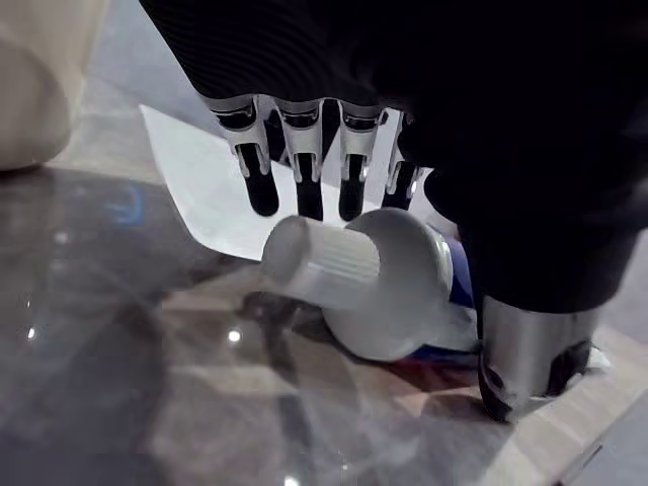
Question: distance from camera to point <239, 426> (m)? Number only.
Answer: 0.072

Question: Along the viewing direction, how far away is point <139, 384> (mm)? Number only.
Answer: 70

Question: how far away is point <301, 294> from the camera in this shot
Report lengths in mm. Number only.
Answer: 80

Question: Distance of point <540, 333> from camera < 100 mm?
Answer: Yes.

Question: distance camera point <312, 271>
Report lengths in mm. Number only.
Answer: 77

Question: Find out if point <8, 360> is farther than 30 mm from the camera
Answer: Yes.

